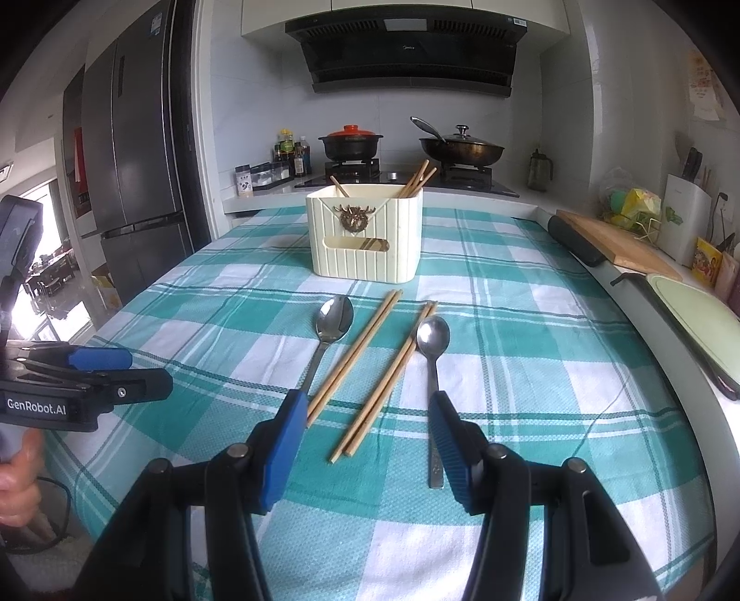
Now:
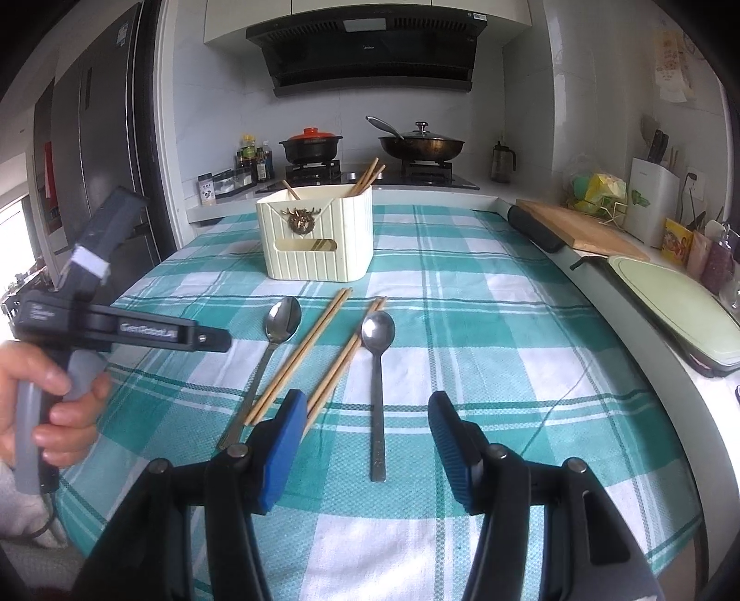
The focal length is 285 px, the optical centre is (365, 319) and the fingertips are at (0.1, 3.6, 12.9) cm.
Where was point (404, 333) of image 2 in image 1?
[457, 340]
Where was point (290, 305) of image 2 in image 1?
[342, 303]
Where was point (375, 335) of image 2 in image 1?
[431, 340]
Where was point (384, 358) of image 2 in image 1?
[438, 364]
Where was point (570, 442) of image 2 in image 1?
[609, 455]
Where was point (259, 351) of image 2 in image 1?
[309, 349]
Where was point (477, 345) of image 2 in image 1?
[526, 355]
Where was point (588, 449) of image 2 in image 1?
[624, 463]
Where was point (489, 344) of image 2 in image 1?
[537, 355]
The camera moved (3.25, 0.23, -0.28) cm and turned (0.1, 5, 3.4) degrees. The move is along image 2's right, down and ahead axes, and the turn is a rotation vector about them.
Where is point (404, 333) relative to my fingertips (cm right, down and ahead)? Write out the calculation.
Same point in image 1: (457, 340)
Lens distortion: too large to triangulate
Estimated depth ~ 31.3 cm
Right of the camera = (x - centre x) * depth / focal length = (404 - 365) * 31.3 / 285 = 4.3 cm
Down from the camera = (y - centre y) * depth / focal length = (333 - 319) * 31.3 / 285 = 1.5 cm
From the fingertips = (right, down, depth) - fingertips = (4.3, 1.5, 31.3) - (0.1, 3.6, 12.9) = (4.2, -2.1, 18.4) cm
Between the fingers? no
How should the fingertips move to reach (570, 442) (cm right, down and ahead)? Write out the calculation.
Same point in image 1: (609, 455)
Lens distortion: too large to triangulate
Estimated depth ~ 17.7 cm
Right of the camera ~ 17.3 cm
Down from the camera ~ 10.3 cm
From the fingertips = (right, down, depth) - fingertips = (17.3, 10.3, 17.7) - (0.1, 3.6, 12.9) = (17.2, 6.7, 4.8) cm
Between the fingers? no
